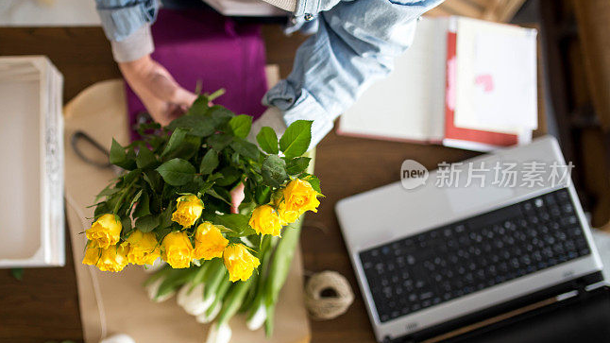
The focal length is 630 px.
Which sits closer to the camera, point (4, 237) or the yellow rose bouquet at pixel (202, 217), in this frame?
yellow rose bouquet at pixel (202, 217)
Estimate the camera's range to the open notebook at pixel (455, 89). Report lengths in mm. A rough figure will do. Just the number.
1021
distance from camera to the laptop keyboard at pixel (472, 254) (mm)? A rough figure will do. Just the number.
979
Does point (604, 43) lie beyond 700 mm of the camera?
yes
